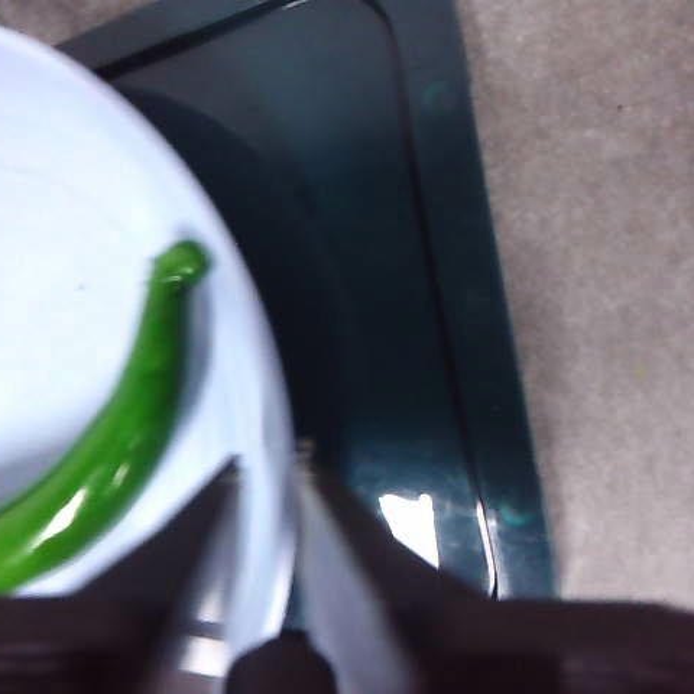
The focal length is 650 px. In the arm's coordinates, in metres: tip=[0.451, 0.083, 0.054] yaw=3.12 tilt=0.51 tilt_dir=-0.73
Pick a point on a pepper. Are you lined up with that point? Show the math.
Pepper: pixel (109, 456)
Spot straight below the gripper: (292, 490)
Error right in the picture: about -0.041 m
Error up in the picture: about 0.004 m
Picture right, in the arm's axes = (cos(yaw), sin(yaw)) = (cos(3.12), sin(3.12)) = (-1.000, 0.022)
Picture up, in the arm's axes = (-sin(yaw), cos(yaw)) = (-0.022, -1.000)
Move = error right * picture right + error up * picture up = -0.041 * (-1.000, 0.022) + 0.004 * (-0.022, -1.000) = (0.041, -0.005) m
New position = tip + move = (0.451, 0.083) + (0.041, -0.005) = (0.492, 0.078) m
Length of the move = sqrt(0.041^2 + (-0.005)^2) = 0.041 m
Lined up (within 0.02 m)? 0.041 >= 0.02, so no
